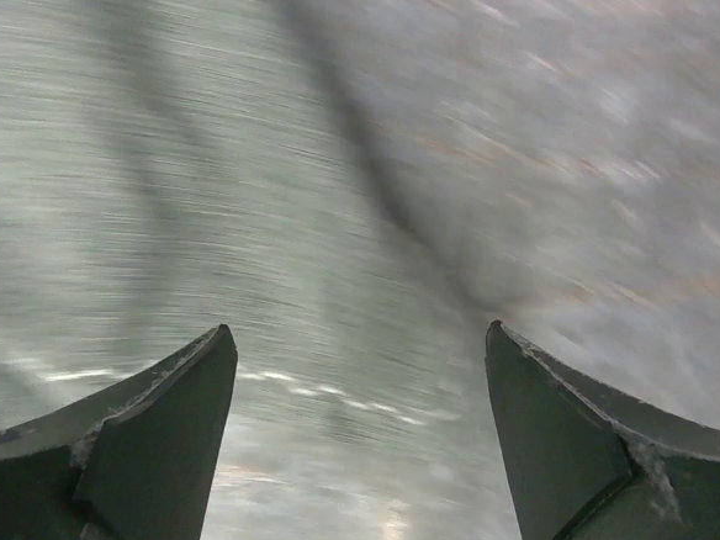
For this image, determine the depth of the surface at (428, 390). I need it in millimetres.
Somewhere near 210 millimeters.
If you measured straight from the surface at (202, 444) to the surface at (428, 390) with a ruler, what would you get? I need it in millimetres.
Close to 110 millimeters.
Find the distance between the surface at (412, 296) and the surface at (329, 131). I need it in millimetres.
Just about 72 millimeters.
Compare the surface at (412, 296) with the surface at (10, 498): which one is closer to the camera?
That would be the surface at (10, 498).
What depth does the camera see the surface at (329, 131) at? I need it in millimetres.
Estimated at 207 millimeters.
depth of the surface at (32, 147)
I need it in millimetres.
I'd estimate 217 millimeters.
